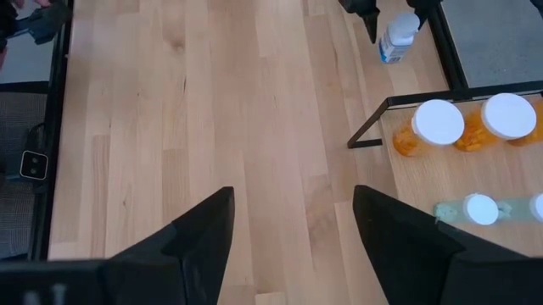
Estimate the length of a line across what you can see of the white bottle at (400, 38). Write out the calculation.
Physical size ~ 4.8 cm
Edges: (386, 30), (411, 45)
Size in pixels = sqrt((411 - 386)**2 + (45 - 30)**2) = 29 px
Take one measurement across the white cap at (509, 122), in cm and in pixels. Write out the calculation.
Physical size ~ 4.4 cm
Edges: (509, 93), (509, 139)
Size in pixels = 139 - 93 = 46 px
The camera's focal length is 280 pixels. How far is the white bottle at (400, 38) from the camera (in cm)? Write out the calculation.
Distance = focal length * physical size / size in pixels = 280 * 4.8 / 29 = 46.3 cm
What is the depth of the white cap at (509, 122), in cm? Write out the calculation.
Distance = focal length * physical size / size in pixels = 280 * 4.4 / 46 = 26.8 cm
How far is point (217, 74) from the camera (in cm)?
51.9
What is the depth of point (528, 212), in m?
0.249
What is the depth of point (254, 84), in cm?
51.2
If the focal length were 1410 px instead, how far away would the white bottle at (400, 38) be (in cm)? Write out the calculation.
Distance = focal length * physical size / size in pixels = 1410 * 4.8 / 29 = 233.4 cm
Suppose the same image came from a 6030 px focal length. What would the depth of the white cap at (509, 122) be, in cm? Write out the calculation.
Distance = focal length * physical size / size in pixels = 6030 * 4.4 / 46 = 576.8 cm
